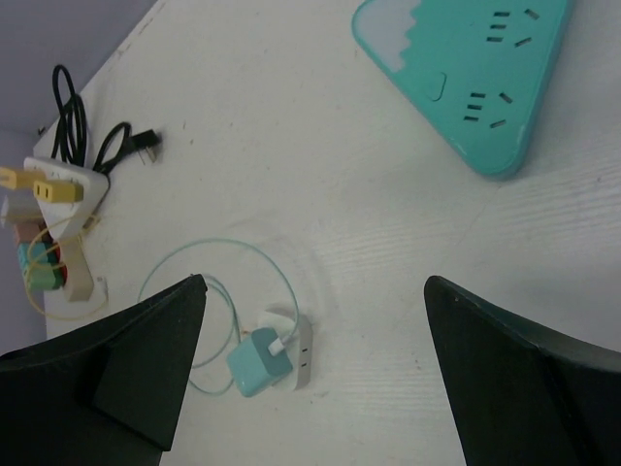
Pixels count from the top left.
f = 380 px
Is the plug at column 264, row 361 positioned to the left or right of the gripper in this frame? Answer: Left.
Depth to the teal socket at column 466, row 78, please. Measure in m. Answer: 0.205 metres.
What is the projected distance from the fingertips to the plug at column 264, row 361 along the approach direction? Measure in m. Answer: 0.036 metres.
